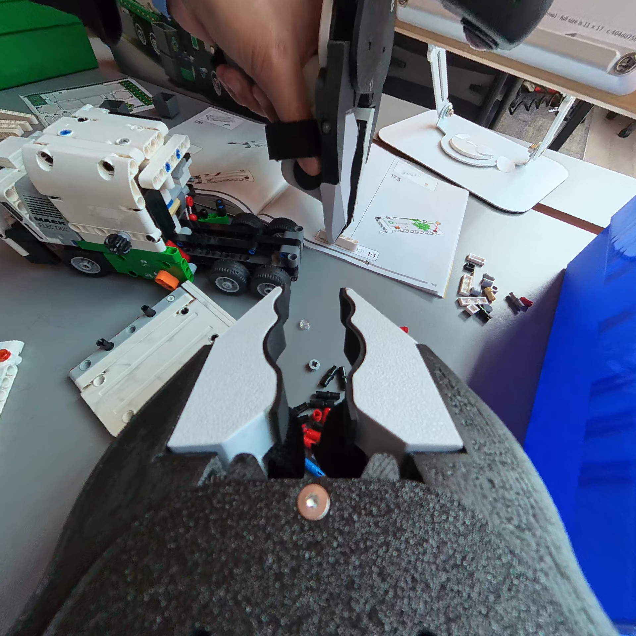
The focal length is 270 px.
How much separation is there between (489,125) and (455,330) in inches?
54.05

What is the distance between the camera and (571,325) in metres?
0.194

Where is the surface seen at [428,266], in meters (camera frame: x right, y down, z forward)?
(0.104, -0.049, 0.250)

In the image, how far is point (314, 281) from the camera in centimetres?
23.2

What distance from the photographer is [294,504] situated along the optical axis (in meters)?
0.049

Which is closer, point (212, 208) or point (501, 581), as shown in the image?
point (501, 581)

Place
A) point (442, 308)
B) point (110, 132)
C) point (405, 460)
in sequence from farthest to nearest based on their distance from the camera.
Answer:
point (442, 308)
point (110, 132)
point (405, 460)

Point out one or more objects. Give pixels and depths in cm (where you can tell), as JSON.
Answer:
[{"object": "clear round stud", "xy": [304, 324]}, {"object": "grey table", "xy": [430, 327], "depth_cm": 21.6}, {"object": "blue bin", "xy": [592, 378], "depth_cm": 14.4}]

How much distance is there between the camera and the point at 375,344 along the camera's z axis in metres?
0.094

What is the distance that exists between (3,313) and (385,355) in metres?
0.272

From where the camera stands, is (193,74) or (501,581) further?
(193,74)

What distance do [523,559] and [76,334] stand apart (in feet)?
0.832

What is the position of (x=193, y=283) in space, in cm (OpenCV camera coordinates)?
(-10.3, -2.8, 22.2)

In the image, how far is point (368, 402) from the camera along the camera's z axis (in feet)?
0.240

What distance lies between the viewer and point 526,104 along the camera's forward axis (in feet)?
7.557

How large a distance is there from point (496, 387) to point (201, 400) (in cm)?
20.1

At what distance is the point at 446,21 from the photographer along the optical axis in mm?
234

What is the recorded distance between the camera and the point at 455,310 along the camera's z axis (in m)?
0.227
